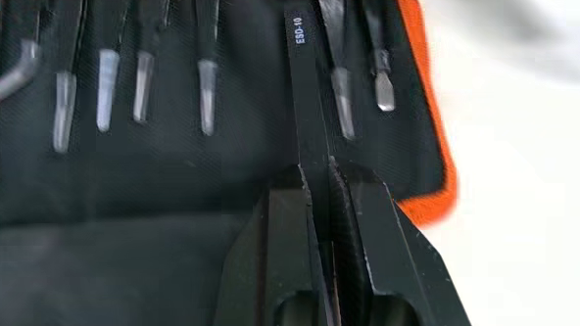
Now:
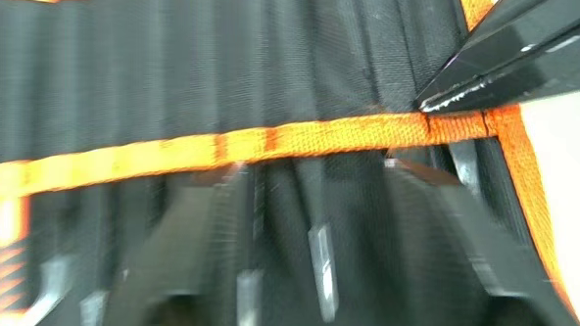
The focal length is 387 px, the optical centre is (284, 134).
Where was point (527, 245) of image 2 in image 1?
[409, 73]
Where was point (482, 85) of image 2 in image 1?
out of view
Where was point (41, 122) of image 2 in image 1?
out of view
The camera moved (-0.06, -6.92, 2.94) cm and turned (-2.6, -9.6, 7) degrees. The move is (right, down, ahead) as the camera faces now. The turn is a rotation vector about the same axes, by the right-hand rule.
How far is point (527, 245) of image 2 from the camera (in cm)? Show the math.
Match in image 1: (409, 73)
Lens distortion: small
With the camera's turn undone = (409, 73) rotated by (2.6, 9.6, -7) degrees = (476, 30)
Parallax in y = 30 − 245 = -215 px
Pixels from centre = 30 − 134 = -104 px
Depth = (focal length × move down − pixels from centre × move ahead) / parallax = (387 × (-6.92) − (-104) × 2.94) / (-215) = (-2678.04 − (-305.76)) / (-215) = -2372.28 / (-215) = 11.0 cm
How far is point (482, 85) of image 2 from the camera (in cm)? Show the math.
Match in image 1: out of view, so can't triangulate
Depth by eye ≈ 10.5 cm
